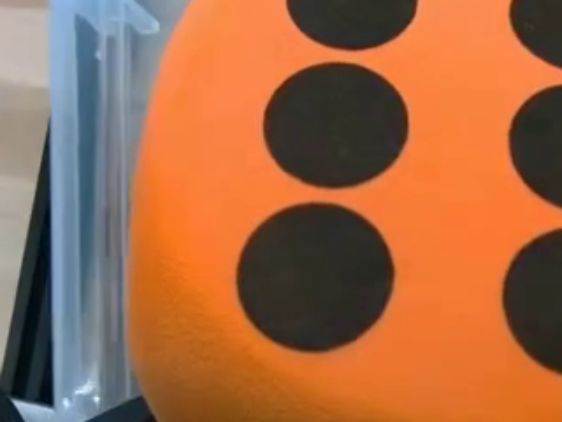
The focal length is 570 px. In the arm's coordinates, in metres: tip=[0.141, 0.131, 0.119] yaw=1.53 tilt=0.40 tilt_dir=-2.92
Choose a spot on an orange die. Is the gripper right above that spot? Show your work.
Orange die: pixel (455, 231)
Where the gripper would land: (414, 396)
Error right in the picture: about 0.006 m
Error up in the picture: about 0.024 m
Picture right, in the arm's axes = (cos(yaw), sin(yaw)) = (cos(1.53), sin(1.53)) = (0.041, 0.999)
Picture up, in the arm's axes = (-sin(yaw), cos(yaw)) = (-0.999, 0.041)
Move = error right * picture right + error up * picture up = 0.006 * (0.041, 0.999) + 0.024 * (-0.999, 0.041) = (-0.024, 0.007) m
New position = tip + move = (0.141, 0.131) + (-0.024, 0.007) = (0.117, 0.138) m
Distance to move = sqrt((-0.024)^2 + 0.007^2) = 0.025 m
Lined up (within 0.02 m)? 0.025 >= 0.02, so no
